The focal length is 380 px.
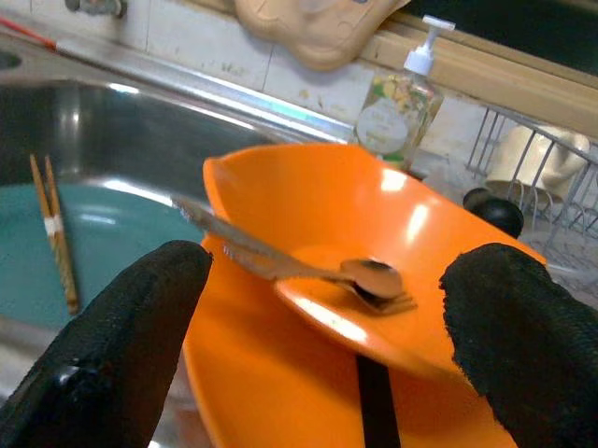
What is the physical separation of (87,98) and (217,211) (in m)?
0.425

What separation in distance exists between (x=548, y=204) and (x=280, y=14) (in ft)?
1.331

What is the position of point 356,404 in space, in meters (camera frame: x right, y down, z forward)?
(0.027, 0.086, 0.176)

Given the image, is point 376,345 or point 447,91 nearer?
point 376,345

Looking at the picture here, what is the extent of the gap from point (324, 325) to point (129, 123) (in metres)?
0.464

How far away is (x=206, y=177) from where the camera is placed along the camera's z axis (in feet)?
0.601

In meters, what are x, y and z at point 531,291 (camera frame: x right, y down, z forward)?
(0.045, 0.014, 0.073)

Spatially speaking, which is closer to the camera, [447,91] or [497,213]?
[497,213]

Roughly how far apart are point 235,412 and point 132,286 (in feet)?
0.314

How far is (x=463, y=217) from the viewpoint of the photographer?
273mm

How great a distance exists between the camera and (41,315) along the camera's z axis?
0.275 m

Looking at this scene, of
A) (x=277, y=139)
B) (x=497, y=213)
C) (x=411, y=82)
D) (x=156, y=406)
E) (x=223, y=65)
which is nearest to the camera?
(x=156, y=406)

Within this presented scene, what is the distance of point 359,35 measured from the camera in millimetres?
494

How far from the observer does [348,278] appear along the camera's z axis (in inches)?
9.03

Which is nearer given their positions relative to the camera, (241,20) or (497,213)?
(497,213)

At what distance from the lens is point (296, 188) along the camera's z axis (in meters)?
0.262

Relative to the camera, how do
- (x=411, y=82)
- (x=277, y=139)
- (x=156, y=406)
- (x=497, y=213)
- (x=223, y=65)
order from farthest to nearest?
(x=223, y=65) → (x=277, y=139) → (x=411, y=82) → (x=497, y=213) → (x=156, y=406)

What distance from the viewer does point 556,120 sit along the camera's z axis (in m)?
0.517

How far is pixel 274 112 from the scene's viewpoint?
0.534m

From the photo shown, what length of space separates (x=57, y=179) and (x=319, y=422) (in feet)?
1.559

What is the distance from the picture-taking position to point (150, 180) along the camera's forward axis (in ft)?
1.722

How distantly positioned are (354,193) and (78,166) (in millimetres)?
402

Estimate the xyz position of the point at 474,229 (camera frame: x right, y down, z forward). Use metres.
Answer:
(0.124, 0.005, 0.266)
